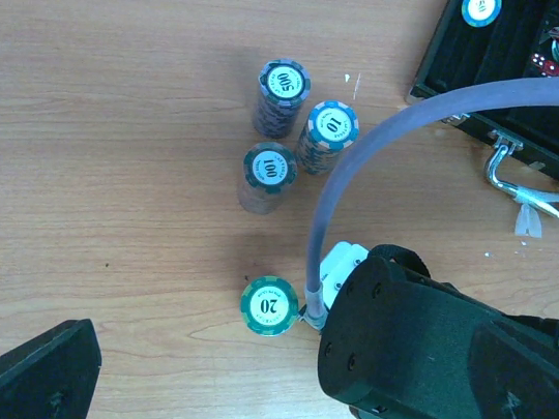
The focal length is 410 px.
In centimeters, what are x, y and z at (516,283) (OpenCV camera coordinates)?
(22.1, 6.9, 37.7)

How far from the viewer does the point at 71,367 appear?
0.279ft

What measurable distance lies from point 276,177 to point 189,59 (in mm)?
166

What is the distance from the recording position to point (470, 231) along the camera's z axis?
381 mm

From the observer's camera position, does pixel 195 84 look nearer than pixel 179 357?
No

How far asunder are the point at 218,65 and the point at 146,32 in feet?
0.246

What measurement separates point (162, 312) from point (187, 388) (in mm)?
62

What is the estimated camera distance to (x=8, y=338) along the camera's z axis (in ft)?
1.019

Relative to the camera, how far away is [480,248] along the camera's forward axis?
379mm

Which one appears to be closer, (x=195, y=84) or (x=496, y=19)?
(x=195, y=84)

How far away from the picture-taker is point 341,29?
0.406 m

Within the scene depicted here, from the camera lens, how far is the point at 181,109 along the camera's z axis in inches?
14.40

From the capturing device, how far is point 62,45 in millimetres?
362

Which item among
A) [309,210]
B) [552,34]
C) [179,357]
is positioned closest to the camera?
[179,357]

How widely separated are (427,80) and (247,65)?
170 mm

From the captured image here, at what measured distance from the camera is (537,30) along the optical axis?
0.415 meters

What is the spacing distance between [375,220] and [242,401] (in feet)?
0.623

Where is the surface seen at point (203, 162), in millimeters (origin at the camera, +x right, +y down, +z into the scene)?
(-67, -42, 359)

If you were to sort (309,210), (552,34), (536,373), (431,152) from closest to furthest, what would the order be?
1. (536,373)
2. (309,210)
3. (431,152)
4. (552,34)

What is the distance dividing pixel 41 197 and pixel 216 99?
171 millimetres

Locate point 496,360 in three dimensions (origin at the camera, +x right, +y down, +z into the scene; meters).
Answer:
(0.045, 0.031, 0.084)

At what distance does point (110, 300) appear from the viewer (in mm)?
326
